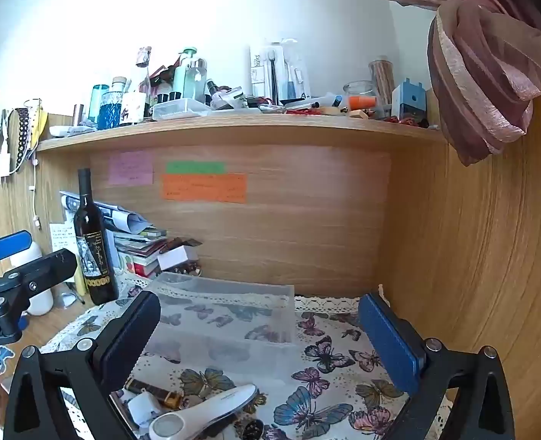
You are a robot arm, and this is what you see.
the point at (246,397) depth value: 9.0 in.
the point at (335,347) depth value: 13.5 in.
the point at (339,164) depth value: 18.9 in.
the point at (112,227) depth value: 17.4 in.
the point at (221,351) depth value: 10.7 in.
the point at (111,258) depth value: 16.8 in.
